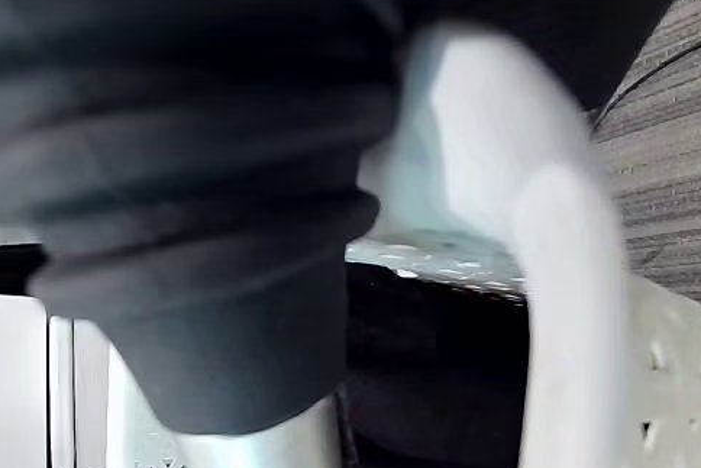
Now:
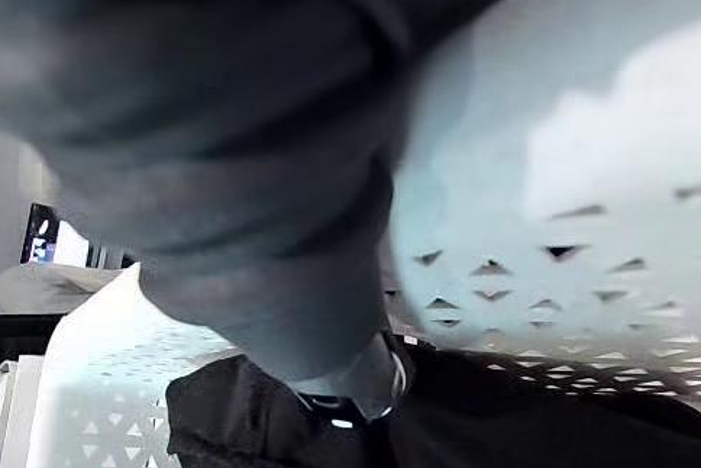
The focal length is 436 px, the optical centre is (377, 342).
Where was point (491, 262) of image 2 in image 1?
moved
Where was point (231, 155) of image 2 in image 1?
on the gripper
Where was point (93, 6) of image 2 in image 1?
on the gripper
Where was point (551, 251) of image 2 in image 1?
moved
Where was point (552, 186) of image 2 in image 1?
moved
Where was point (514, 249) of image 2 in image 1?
moved
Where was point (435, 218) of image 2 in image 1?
moved
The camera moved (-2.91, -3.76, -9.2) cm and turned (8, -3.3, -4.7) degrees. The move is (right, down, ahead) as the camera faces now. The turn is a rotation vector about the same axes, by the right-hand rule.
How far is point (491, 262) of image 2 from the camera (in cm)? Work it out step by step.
Match in image 1: it moved, so can't triangulate
Depth ≈ 8.5 cm
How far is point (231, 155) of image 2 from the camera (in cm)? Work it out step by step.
Match in image 1: it moves with the camera, so can't triangulate
Depth ≈ 4.7 cm
